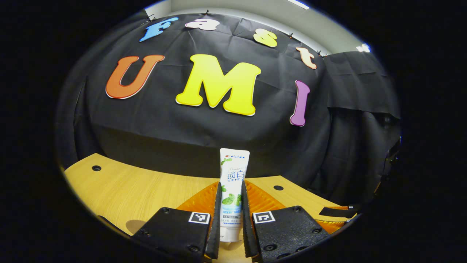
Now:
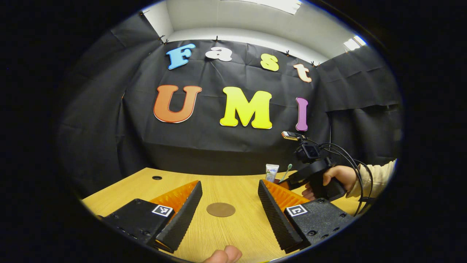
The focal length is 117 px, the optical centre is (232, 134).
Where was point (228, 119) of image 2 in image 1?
[188, 96]
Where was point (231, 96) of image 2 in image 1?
[199, 65]
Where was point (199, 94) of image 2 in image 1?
[158, 63]
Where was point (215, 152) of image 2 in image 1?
[163, 143]
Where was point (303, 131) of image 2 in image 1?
[299, 126]
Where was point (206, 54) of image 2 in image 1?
[187, 24]
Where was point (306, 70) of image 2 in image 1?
[311, 56]
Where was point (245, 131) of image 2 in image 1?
[212, 115]
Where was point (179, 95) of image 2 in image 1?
[136, 66]
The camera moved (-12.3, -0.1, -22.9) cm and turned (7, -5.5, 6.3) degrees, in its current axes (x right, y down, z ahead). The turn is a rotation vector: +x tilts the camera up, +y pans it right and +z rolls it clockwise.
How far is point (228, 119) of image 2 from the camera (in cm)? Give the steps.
Same point in image 1: (188, 96)
Lens distortion: too large to triangulate
Depth by eye: about 67.3 cm
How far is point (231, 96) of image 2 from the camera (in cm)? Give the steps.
Same point in image 1: (199, 65)
Lens distortion: too large to triangulate
Depth by eye: about 69.4 cm
